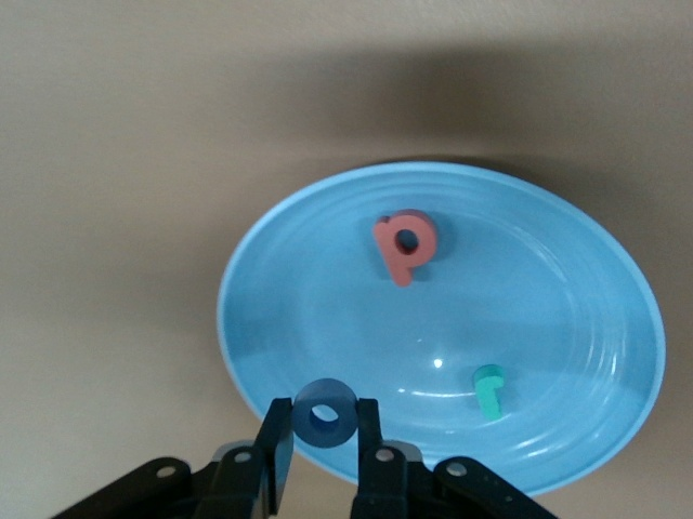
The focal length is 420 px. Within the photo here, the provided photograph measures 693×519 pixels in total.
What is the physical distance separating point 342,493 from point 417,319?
0.535 feet

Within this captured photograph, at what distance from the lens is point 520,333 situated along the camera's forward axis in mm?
195

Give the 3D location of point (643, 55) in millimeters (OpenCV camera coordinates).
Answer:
(98, -70, 139)

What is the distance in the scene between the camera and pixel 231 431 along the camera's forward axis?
0.931 feet

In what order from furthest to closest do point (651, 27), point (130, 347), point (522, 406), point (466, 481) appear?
point (130, 347) > point (522, 406) > point (651, 27) > point (466, 481)

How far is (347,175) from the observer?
0.15m

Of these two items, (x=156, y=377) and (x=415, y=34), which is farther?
(x=156, y=377)

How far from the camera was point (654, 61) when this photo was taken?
139 mm

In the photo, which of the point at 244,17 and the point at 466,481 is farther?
the point at 244,17

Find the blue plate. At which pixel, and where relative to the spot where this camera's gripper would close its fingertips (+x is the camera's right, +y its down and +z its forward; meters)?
(563, 281), offset (0.100, -0.055, 0.010)

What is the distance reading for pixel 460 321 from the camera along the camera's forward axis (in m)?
0.20

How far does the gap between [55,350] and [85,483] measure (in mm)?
159

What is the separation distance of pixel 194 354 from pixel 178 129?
5.31 inches

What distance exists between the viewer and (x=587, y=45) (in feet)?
0.46

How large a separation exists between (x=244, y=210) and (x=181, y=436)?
0.629 feet

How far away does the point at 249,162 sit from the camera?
0.19 metres

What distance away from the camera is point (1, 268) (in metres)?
0.25

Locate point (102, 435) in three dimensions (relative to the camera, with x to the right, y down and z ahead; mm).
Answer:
(-190, 132, 320)
